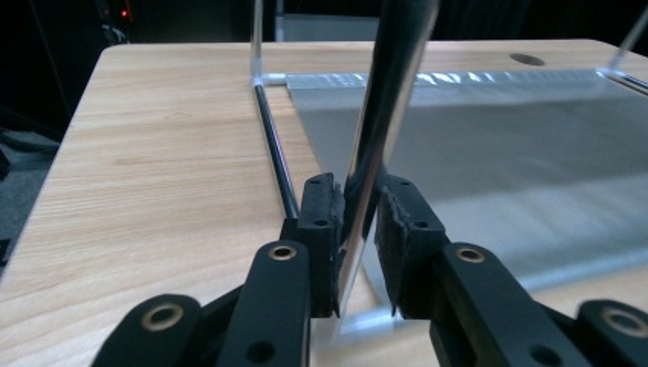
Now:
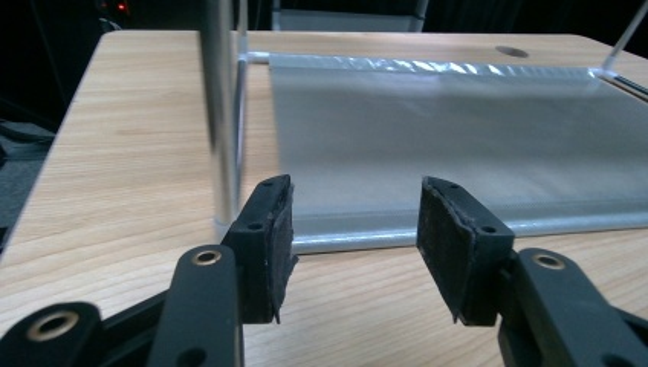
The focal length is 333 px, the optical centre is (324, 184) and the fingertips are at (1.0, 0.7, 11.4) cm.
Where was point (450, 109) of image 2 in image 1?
[473, 125]
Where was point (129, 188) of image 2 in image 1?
[127, 229]
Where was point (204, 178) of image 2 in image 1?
[209, 215]
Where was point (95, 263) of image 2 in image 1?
[89, 325]
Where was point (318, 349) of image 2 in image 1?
out of view
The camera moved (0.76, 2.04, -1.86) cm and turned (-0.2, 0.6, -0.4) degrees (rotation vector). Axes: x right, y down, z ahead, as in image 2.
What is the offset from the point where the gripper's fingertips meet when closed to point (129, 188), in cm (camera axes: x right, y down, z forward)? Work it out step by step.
Same point in image 1: (127, 229)
Lens distortion: small
Corrected for the turn = (127, 229) rotated by (0.2, -0.6, 0.4) degrees = (122, 227)
Disparity in y = 227 - 188 = 39 px
Pixels from centre = 227 - 184 = 43 px
Depth = (focal length * move down - pixels from centre * move ahead) / disparity = (333 * 2.04 - 43 * (-1.86)) / 39 = (679.32 - (-79.98)) / 39 = 759.3 / 39 = 19.5 cm
Right of the camera = (x - centre x) * depth / focal length = (129 - 324) * 19.5 / 333 = -11.4 cm
Down from the camera = (y - centre y) * depth / focal length = (188 - 184) * 19.5 / 333 = 0.2 cm
Offset = (right, down, depth) - fingertips = (-11.4, 0.2, 19.5) - (1.0, 0.7, 11.4) = (-12.4, -0.5, 8.1) cm
Would closing now pinch that exact spot? no
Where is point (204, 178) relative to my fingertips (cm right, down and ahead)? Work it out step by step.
Same point in image 1: (209, 215)
Lens distortion: small
Corrected for the turn = (209, 215) rotated by (0.2, -0.6, 0.4) degrees = (205, 213)
Disparity in y = 213 - 178 = 35 px
Pixels from centre = 213 - 184 = 29 px
Depth = (focal length * move down - pixels from centre * move ahead) / disparity = (333 * 2.04 - 29 * (-1.86)) / 35 = (679.32 - (-53.94)) / 35 = 733.26 / 35 = 21.0 cm
Right of the camera = (x - centre x) * depth / focal length = (204 - 324) * 21.0 / 333 = -7.6 cm
Down from the camera = (y - centre y) * depth / focal length = (178 - 184) * 21.0 / 333 = -0.4 cm
Offset = (right, down, depth) - fingertips = (-7.6, -0.4, 21.0) - (1.0, 0.7, 11.4) = (-8.6, -1.1, 9.6) cm
Would closing now pinch that exact spot? no
